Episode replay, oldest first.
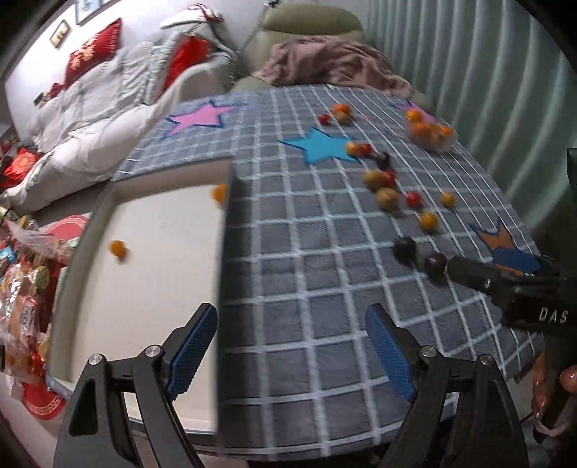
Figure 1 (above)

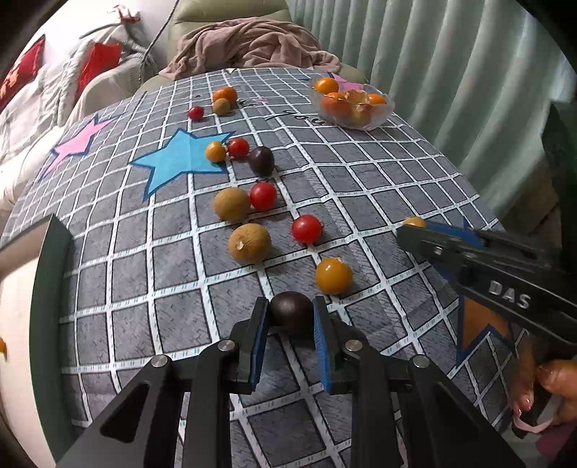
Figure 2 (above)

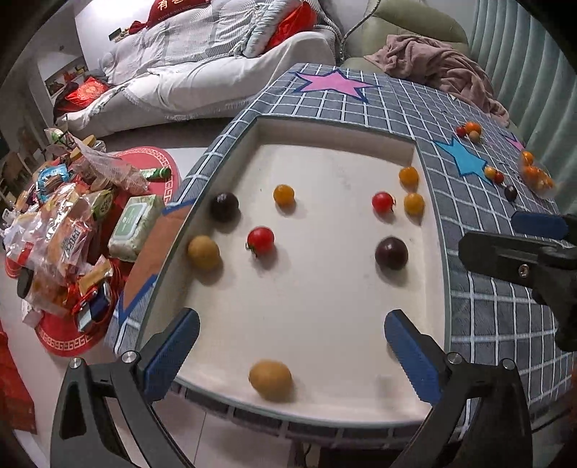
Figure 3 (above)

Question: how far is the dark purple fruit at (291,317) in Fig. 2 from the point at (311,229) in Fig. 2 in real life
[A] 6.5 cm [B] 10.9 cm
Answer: A

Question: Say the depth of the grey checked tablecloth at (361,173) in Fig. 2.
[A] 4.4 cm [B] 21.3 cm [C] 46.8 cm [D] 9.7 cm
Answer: B

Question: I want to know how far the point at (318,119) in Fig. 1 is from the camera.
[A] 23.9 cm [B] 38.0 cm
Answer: B

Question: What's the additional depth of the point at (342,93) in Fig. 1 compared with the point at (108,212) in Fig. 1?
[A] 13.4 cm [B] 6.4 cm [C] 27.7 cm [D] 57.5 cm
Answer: C

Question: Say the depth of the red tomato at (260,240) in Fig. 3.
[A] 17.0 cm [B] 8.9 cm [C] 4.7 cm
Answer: A

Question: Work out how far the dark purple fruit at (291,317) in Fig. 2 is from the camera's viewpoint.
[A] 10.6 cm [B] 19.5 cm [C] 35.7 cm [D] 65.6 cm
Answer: A

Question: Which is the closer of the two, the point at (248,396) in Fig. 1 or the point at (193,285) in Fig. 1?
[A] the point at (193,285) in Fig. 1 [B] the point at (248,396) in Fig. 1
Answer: B

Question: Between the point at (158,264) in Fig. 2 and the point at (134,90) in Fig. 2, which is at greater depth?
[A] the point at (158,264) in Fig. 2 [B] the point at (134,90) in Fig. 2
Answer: B

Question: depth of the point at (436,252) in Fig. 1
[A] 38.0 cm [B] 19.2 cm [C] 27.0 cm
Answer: B

